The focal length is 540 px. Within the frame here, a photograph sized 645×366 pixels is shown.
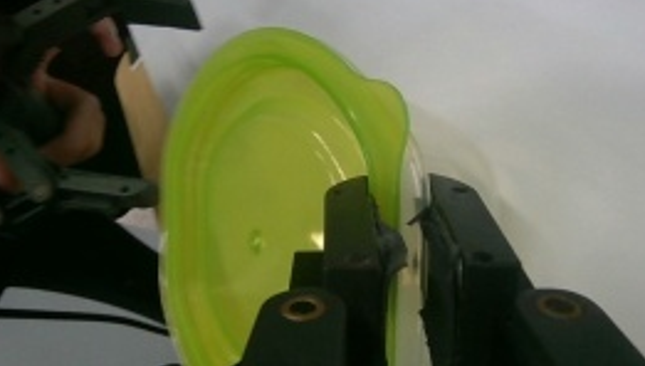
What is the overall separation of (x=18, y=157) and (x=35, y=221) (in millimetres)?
28

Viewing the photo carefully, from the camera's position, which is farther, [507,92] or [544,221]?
[507,92]

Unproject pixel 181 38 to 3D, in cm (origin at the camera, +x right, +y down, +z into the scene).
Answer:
(-9.7, -10.0, 37.7)

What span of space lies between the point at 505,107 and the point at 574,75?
0.02m

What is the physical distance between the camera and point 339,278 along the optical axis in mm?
78

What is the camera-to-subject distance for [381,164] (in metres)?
0.12

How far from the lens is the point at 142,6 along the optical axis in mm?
259

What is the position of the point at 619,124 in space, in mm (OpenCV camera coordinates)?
(86, -17, 152)

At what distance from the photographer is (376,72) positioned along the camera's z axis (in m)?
0.23

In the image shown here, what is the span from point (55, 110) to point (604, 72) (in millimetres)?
255

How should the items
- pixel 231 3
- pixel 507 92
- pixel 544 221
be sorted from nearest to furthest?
pixel 544 221 → pixel 507 92 → pixel 231 3

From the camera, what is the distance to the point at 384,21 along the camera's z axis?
23.9 cm

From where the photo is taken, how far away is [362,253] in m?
0.08

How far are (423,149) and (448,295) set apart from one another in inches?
4.88

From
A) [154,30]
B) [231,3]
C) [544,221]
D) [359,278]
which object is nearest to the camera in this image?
[359,278]

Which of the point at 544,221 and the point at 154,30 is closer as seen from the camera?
the point at 544,221

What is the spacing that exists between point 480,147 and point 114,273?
403mm

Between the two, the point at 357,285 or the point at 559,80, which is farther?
the point at 559,80

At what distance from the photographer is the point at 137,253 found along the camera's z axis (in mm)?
504

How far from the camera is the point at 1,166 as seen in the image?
0.24 metres

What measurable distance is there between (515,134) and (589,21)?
43 mm

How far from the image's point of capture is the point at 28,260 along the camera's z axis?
448 mm

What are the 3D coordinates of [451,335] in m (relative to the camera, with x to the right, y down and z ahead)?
(0.019, 0.023, 0.080)
